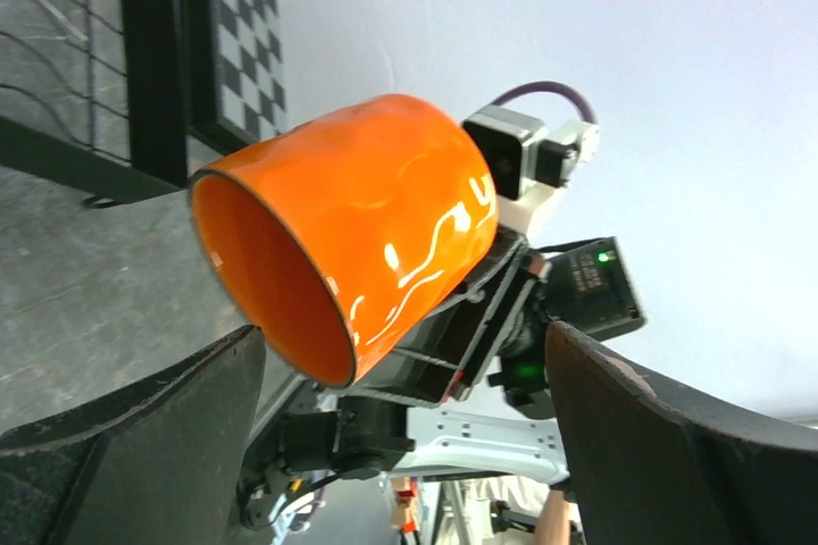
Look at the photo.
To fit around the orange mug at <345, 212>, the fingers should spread 103 mm.
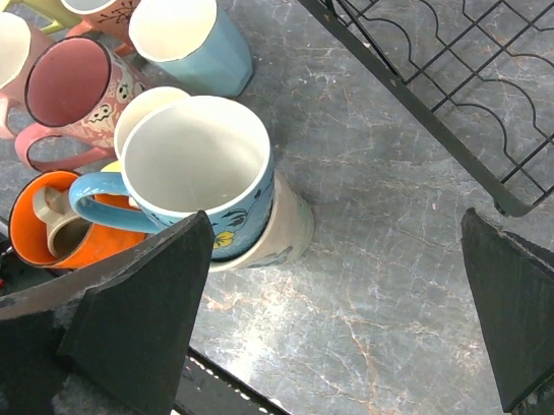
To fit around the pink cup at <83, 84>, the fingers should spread 87 mm.
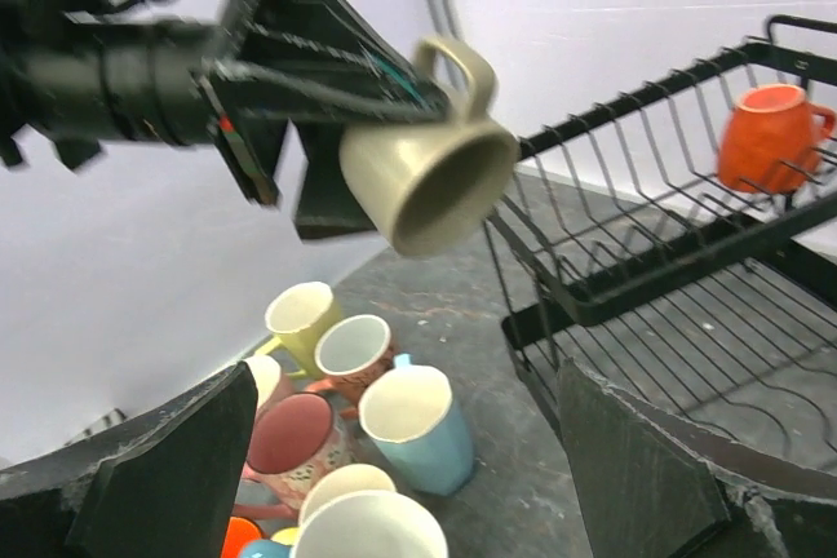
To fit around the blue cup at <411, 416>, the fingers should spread 73 mm.
